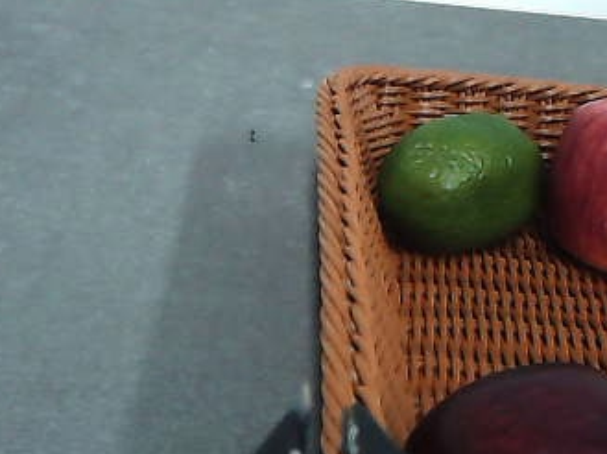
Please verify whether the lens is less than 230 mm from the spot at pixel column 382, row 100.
Nope.
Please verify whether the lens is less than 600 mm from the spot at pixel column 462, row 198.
Yep.
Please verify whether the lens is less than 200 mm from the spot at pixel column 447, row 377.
Nope.
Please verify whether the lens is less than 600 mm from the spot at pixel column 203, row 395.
Yep.
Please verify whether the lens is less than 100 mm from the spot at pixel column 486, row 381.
Nope.
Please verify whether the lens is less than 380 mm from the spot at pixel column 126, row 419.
Yep.
